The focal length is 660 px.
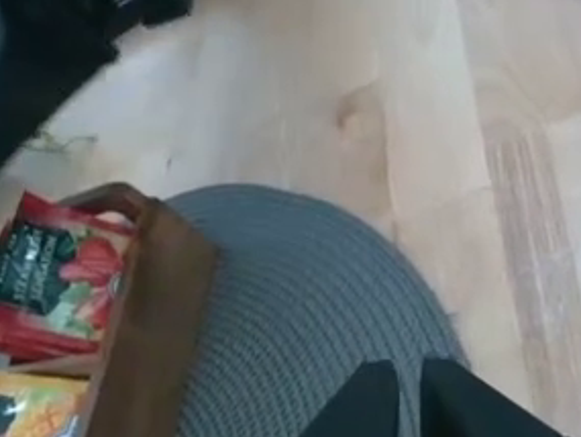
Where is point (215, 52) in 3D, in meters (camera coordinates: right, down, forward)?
(-0.053, -0.119, 0.488)

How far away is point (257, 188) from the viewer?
0.372 metres

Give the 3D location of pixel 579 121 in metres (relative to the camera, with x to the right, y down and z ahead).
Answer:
(0.122, -0.041, 0.272)

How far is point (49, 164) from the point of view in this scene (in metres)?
0.544

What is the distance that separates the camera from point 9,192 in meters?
0.556

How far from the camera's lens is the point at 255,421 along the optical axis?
283 millimetres

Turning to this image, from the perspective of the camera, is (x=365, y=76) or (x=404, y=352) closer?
(x=404, y=352)

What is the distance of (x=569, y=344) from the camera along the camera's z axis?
0.223 meters

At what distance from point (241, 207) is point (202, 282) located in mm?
54

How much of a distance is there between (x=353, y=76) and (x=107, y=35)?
0.141 m

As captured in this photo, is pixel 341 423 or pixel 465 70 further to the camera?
pixel 465 70

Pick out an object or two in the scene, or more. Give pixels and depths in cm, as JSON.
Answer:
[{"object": "gray mat", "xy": [292, 356], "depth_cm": 29.1}]

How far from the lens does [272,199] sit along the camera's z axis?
36.0 centimetres

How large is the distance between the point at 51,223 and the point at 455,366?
258 mm

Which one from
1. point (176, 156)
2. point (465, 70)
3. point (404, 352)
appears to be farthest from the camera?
point (176, 156)

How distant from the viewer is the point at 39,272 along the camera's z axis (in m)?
0.311

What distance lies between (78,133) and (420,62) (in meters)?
0.306

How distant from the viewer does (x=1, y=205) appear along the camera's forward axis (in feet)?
1.806
